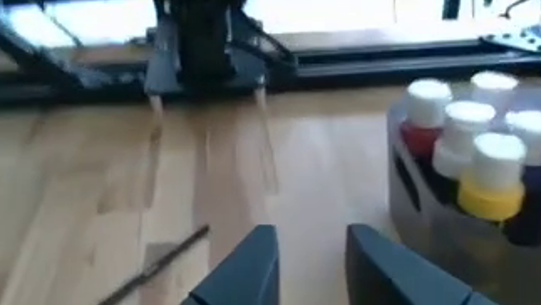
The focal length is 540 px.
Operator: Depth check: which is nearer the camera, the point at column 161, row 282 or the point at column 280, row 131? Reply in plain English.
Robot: Comparing the point at column 161, row 282 and the point at column 280, row 131, the smaller distance from the camera belongs to the point at column 161, row 282.
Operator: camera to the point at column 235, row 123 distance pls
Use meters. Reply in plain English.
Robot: The point at column 235, row 123 appears at a camera distance of 0.53 m.
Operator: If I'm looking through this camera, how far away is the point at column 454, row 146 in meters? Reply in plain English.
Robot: The z-distance from the camera to the point at column 454, row 146 is 0.31 m.
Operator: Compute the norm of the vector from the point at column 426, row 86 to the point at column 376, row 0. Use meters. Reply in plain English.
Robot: In the real scene, the point at column 426, row 86 and the point at column 376, row 0 are separated by 3.15 m, point to point.
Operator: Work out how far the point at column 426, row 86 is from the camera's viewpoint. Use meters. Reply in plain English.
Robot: The depth of the point at column 426, row 86 is 0.35 m.
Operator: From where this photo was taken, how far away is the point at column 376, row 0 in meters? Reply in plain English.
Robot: The distance between the lens and the point at column 376, row 0 is 3.32 m.
